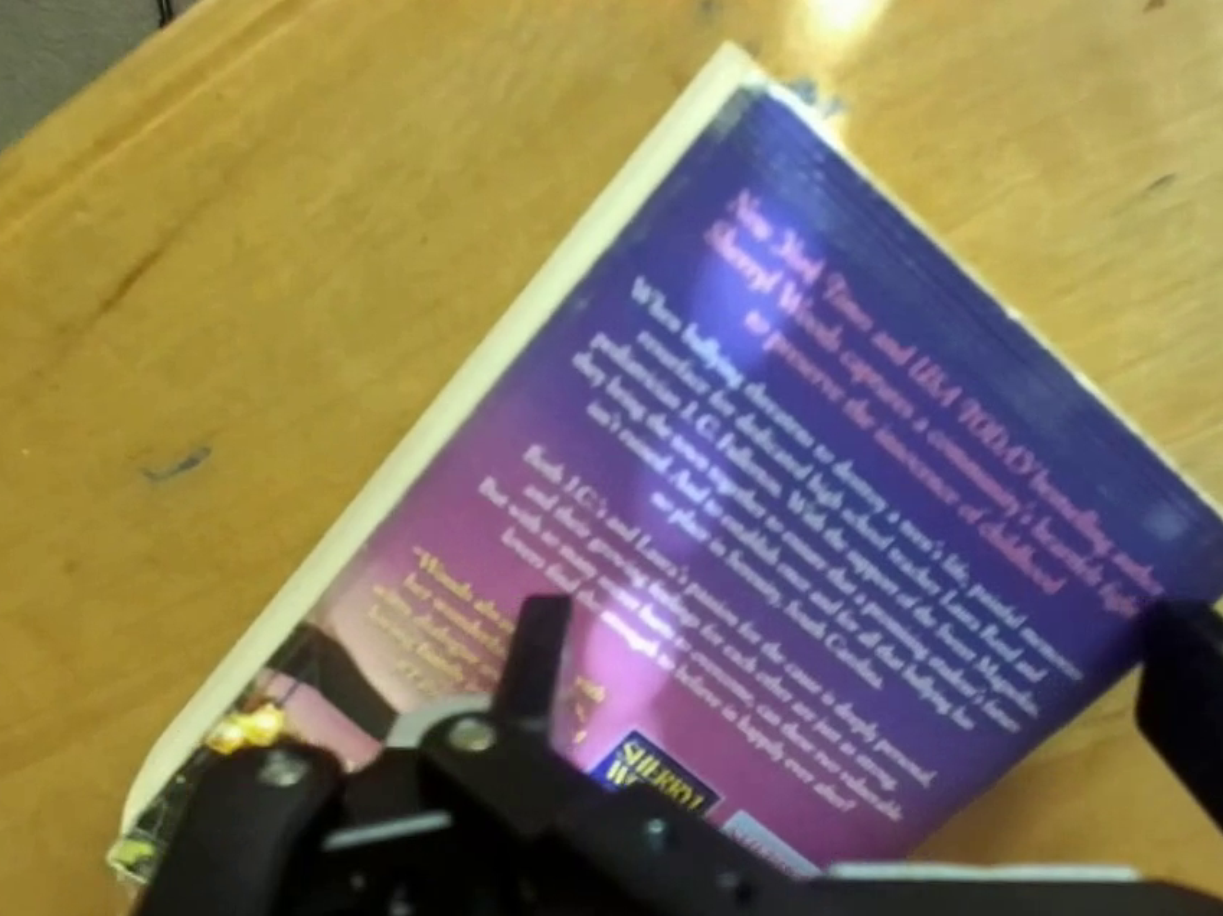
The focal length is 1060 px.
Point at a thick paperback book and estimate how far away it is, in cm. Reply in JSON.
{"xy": [790, 476], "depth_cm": 15.3}
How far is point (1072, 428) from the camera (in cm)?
14.8
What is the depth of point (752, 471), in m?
0.153
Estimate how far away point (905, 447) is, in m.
0.150
